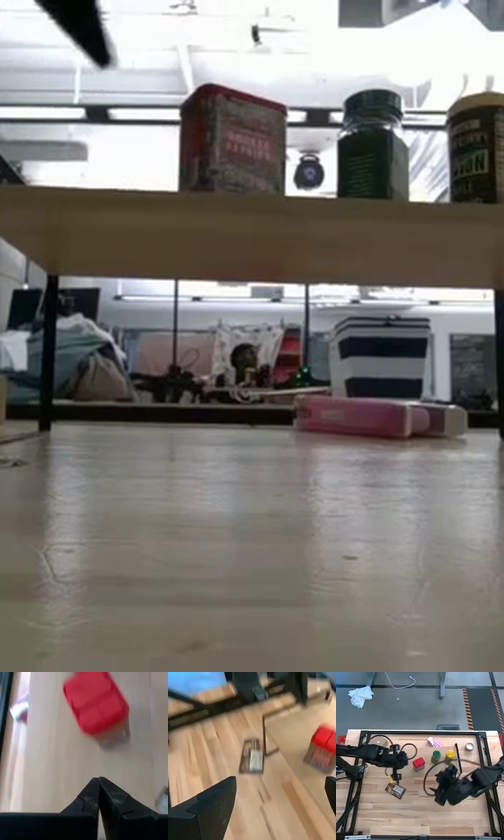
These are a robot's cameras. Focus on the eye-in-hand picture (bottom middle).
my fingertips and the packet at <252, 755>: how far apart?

15.7 inches.

